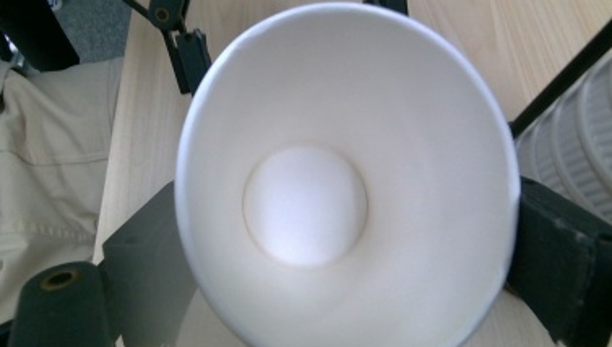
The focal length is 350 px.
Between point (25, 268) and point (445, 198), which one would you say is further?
point (25, 268)

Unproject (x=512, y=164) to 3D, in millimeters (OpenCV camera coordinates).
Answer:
(46, -2, 77)

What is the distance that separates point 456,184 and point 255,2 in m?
0.231

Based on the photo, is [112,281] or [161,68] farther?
[161,68]

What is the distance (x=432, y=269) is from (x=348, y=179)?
0.055 m

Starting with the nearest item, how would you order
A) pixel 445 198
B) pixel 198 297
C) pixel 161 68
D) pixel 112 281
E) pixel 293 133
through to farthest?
pixel 112 281
pixel 445 198
pixel 293 133
pixel 198 297
pixel 161 68

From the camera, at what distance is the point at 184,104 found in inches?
9.03

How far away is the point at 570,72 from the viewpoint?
0.120 m

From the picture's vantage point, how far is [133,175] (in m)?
0.211

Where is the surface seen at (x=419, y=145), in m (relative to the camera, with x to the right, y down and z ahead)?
(0.032, -0.008, 0.098)

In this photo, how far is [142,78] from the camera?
23.9 centimetres

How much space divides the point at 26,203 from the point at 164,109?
0.137 meters

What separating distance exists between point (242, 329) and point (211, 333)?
130 millimetres

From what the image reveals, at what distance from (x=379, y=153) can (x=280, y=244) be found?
5.2 centimetres

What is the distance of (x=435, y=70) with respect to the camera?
0.270ft

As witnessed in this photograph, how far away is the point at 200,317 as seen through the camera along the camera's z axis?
0.591 ft

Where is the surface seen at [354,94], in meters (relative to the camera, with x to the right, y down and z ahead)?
(0.014, -0.022, 0.099)

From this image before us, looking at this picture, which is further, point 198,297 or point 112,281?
point 198,297

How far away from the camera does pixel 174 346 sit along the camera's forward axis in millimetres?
175

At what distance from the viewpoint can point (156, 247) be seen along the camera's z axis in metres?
0.067

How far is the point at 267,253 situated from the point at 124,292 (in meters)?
0.071

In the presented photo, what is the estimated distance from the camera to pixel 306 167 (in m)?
0.138

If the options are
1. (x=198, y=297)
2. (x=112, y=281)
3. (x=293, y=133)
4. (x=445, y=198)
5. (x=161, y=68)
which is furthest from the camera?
(x=161, y=68)
